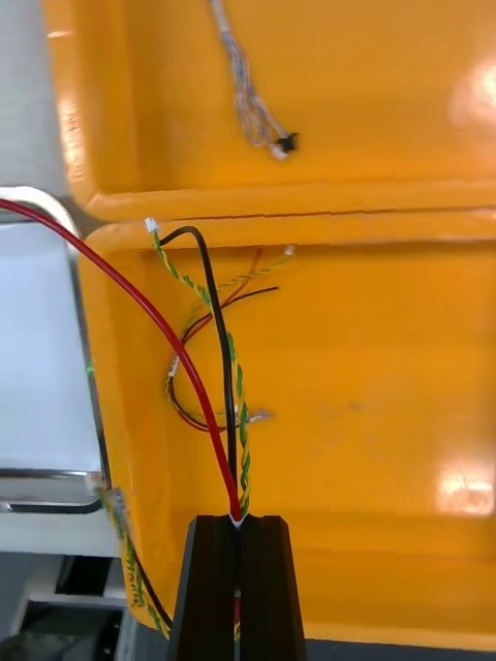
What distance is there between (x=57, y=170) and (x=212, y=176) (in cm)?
11.2

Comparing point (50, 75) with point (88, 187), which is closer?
point (88, 187)

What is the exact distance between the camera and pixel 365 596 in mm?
321

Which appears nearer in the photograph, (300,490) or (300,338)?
(300,338)

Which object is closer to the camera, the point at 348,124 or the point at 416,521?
the point at 348,124

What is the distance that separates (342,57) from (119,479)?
12.27 inches

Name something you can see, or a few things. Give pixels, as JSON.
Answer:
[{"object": "cable", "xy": [230, 423]}]

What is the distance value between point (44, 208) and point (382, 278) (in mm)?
241

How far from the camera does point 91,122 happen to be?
0.727ft

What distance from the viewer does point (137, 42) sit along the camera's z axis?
26.1 centimetres

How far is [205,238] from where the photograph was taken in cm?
22.8

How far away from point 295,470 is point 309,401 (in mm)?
64

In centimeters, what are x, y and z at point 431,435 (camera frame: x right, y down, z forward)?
(15.0, 8.2, 31.7)

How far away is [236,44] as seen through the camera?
0.835 feet

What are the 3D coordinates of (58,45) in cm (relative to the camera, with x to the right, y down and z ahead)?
(-9.3, -14.6, 20.7)

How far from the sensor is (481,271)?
282mm

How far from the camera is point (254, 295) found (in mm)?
299

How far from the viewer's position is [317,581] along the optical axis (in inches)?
13.17
